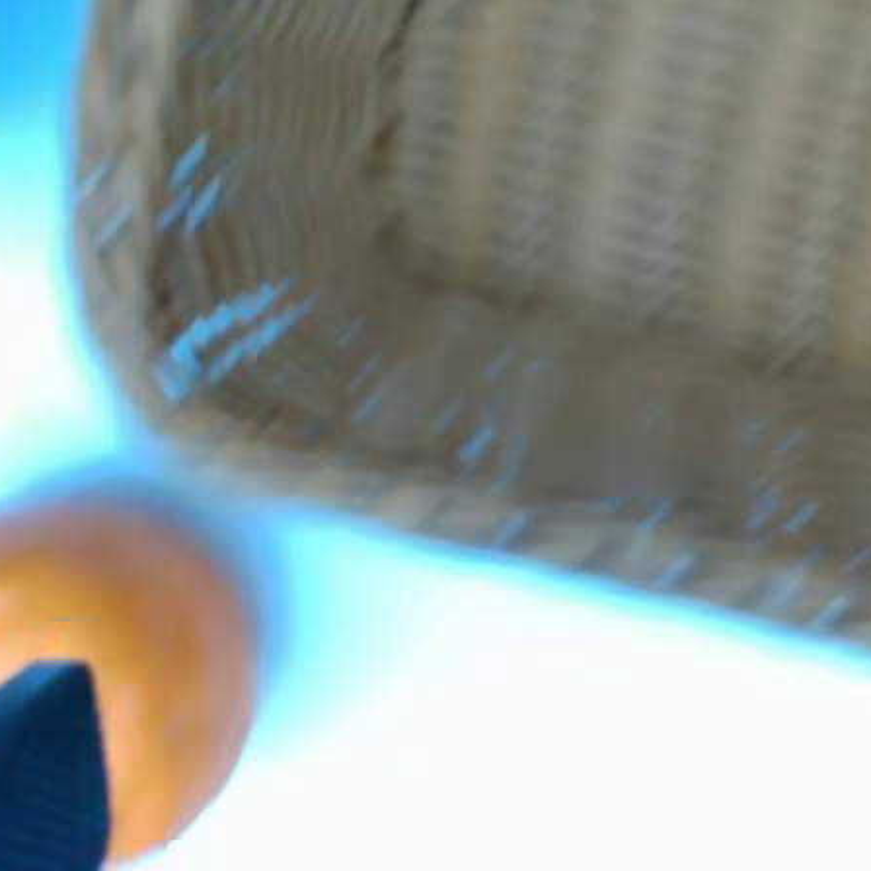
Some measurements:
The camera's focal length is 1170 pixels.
Counting only the direction the gripper points, the tan basket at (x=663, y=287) is ahead of the jaw tips by 118 millimetres.
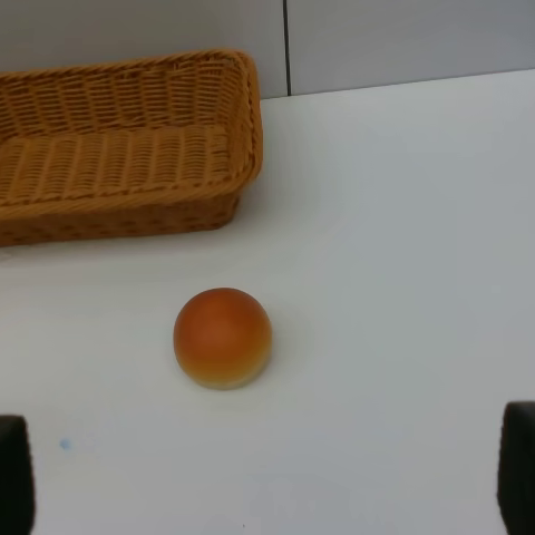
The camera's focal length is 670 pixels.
Counting only the direction the gripper points, the peach-like fruit is ahead of the jaw tips by 270 millimetres.
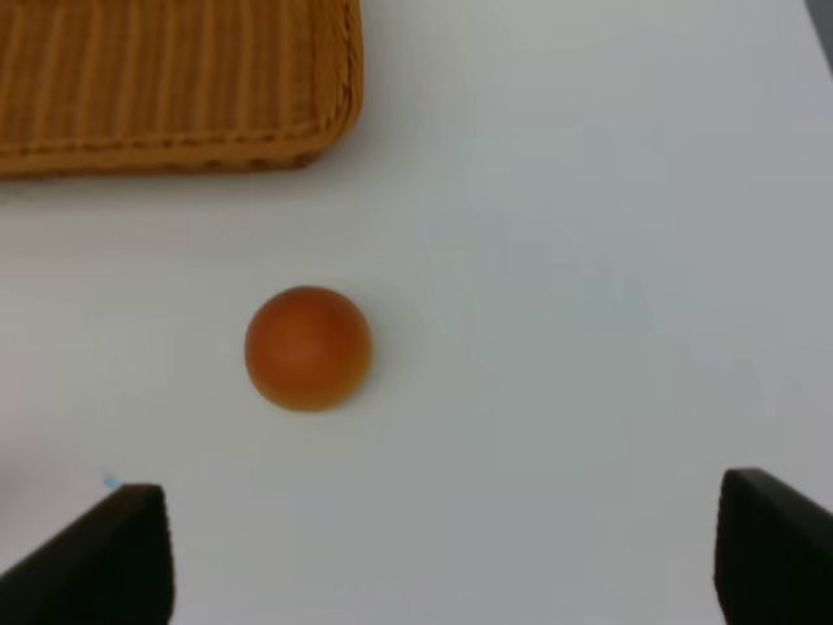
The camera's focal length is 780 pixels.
Counting only the direction the gripper points, the peach is ahead of the jaw tips by 247 millimetres.
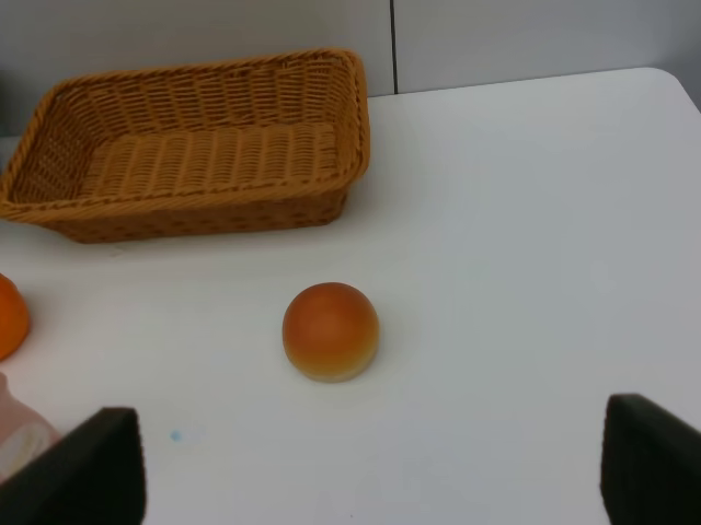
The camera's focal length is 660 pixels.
Counting only the direction the gripper points, the peach-like fruit is ahead of the jaw tips by 270 millimetres.
